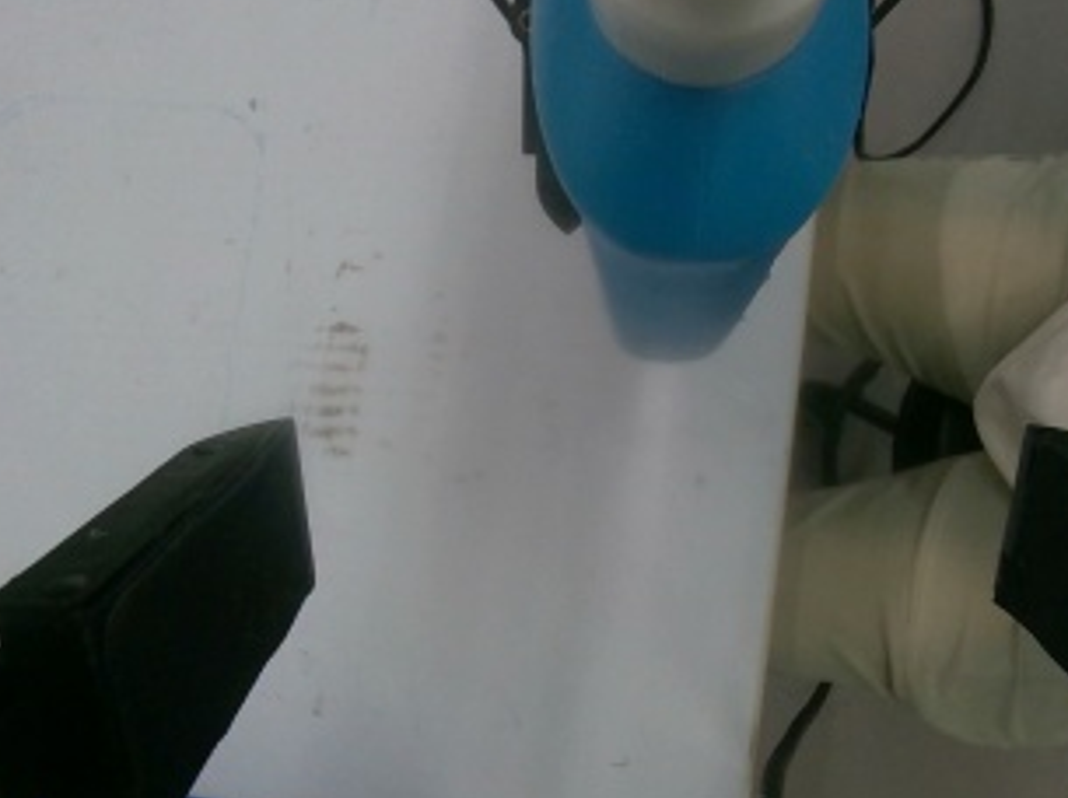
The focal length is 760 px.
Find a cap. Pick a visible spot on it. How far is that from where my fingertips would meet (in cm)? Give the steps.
Where the fingertips would meet: at (639, 450), depth ≈ 11.4 cm
Cap: at (709, 19), depth ≈ 9.2 cm
Ahead = object depth − fingertip depth = 9.2 − 11.4 = -2.2 cm
Right of the fingertips ≈ 0.7 cm
Down from the fingertips ≈ -5.4 cm
Distance = √(ahead² + right² + down²) = √((-2.2)² + 0.7² + (-5.4)²) = 5.9 cm
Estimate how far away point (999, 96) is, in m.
0.990
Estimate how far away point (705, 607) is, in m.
0.375
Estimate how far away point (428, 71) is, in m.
0.417
